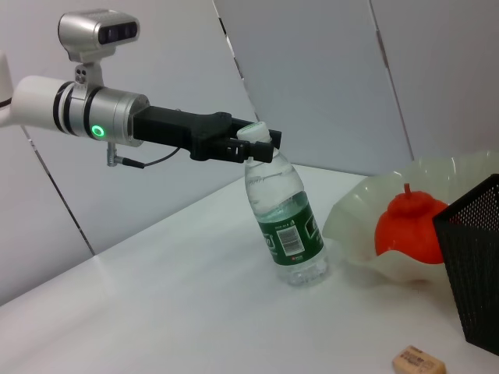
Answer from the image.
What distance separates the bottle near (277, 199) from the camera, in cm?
The camera sees the bottle near (277, 199) at a depth of 48.6 cm.
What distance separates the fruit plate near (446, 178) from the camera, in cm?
The camera sees the fruit plate near (446, 178) at a depth of 55.4 cm.
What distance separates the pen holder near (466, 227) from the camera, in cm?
The camera sees the pen holder near (466, 227) at a depth of 30.8 cm.
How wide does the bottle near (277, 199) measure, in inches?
A gripper closing on the bottle near (277, 199) needs an opening of about 2.2 in.
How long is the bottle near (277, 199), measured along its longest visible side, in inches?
Judging from the image, the bottle near (277, 199) is about 5.6 in long.
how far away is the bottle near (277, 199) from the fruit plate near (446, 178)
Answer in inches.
distance from the fruit plate near (446, 178) to the bottle near (277, 199) is roughly 8.3 in
